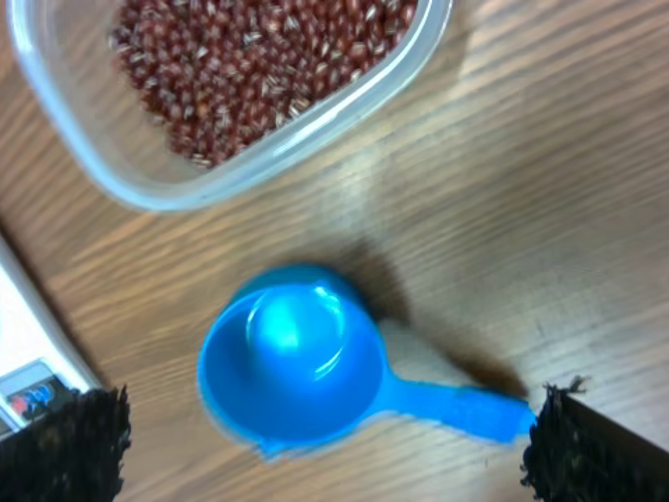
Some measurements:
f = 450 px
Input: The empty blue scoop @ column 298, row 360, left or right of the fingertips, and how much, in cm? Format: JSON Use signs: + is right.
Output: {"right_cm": -2.2}
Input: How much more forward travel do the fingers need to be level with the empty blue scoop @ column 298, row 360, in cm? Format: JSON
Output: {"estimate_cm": 13.6}
